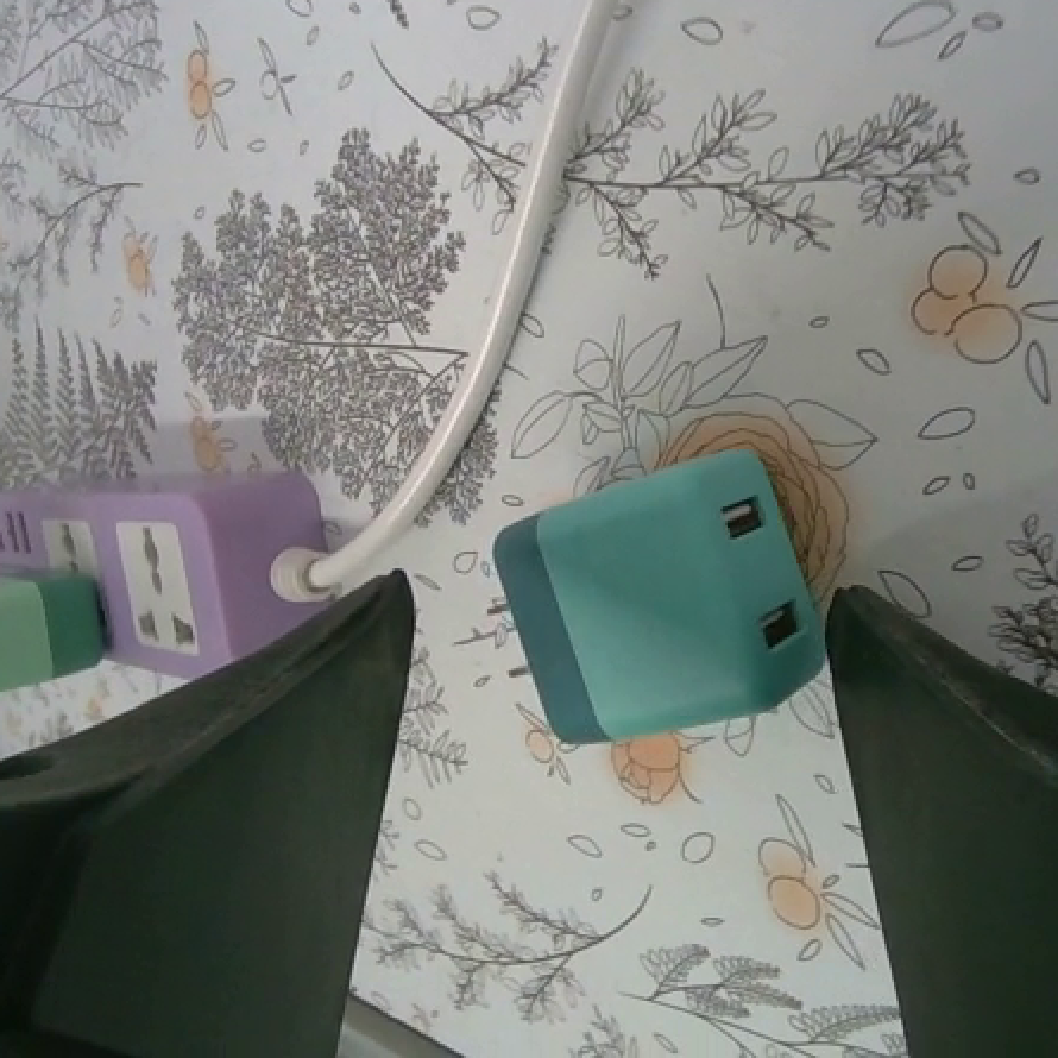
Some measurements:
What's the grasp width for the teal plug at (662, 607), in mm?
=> 49 millimetres
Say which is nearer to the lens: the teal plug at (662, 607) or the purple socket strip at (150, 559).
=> The teal plug
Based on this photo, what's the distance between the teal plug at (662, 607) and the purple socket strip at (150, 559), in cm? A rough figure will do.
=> 16 centimetres
